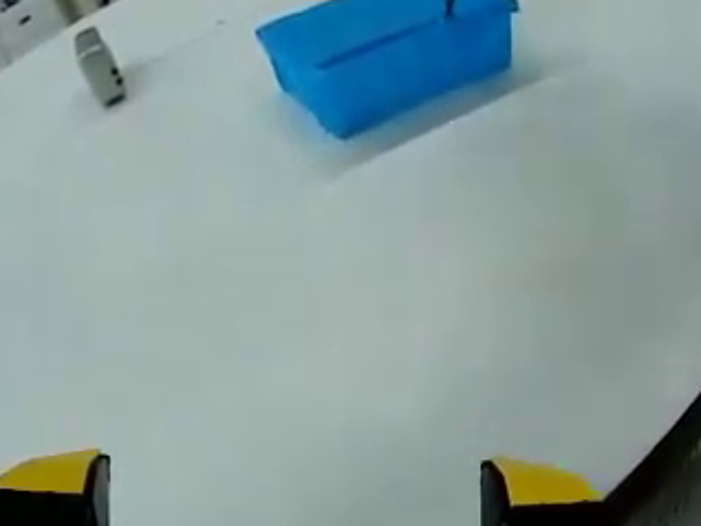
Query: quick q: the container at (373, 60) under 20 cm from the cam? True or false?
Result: False
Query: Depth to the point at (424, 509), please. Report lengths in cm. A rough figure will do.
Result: About 15 cm
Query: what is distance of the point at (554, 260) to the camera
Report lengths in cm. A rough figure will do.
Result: About 21 cm
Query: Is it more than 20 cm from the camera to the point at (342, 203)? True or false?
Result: True
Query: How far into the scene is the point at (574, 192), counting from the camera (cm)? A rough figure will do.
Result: About 23 cm
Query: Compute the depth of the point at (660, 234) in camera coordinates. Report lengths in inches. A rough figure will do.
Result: About 8 in
